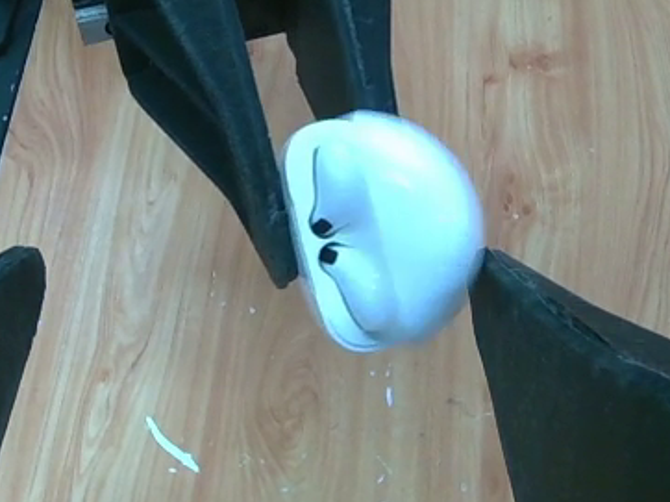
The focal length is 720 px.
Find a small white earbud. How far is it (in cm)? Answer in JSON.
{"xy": [384, 204], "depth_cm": 13.7}
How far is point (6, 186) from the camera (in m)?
0.364
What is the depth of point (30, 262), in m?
0.148
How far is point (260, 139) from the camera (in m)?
0.154
